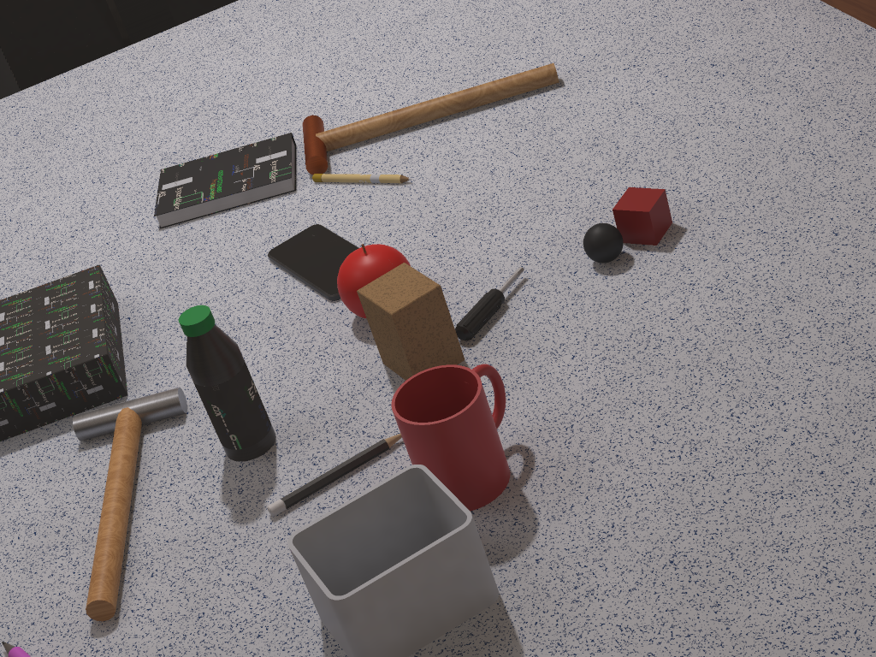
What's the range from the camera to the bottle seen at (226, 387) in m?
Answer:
around 1.45m
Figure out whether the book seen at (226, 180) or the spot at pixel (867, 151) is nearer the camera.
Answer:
the spot at pixel (867, 151)
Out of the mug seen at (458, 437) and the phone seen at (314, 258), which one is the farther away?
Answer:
the phone
